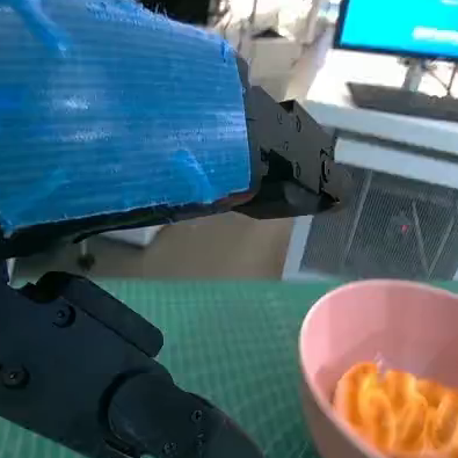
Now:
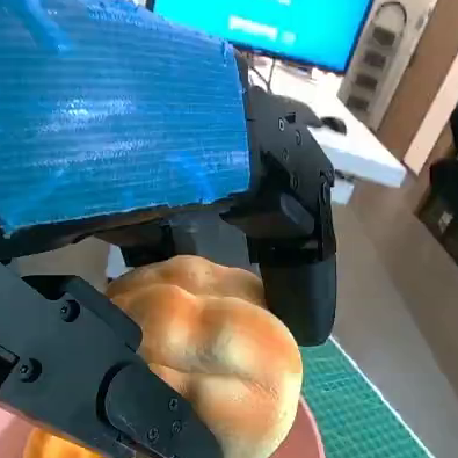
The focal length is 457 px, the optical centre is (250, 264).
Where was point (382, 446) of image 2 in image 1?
out of view
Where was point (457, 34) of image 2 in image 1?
out of view
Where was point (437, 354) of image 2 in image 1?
out of view
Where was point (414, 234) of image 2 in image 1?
out of view
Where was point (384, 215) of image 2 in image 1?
out of view
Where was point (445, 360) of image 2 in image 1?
out of view
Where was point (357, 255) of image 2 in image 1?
out of view
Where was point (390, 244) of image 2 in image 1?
out of view
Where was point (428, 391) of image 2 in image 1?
out of view
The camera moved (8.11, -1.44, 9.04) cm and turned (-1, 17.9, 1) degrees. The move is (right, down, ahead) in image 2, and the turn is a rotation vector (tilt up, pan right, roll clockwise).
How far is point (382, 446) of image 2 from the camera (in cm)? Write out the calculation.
Same point in image 1: out of view, so can't triangulate
Estimated depth ≈ 39.6 cm
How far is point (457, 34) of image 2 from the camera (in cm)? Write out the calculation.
Same point in image 1: out of view, so can't triangulate
Estimated depth ≈ 367.0 cm
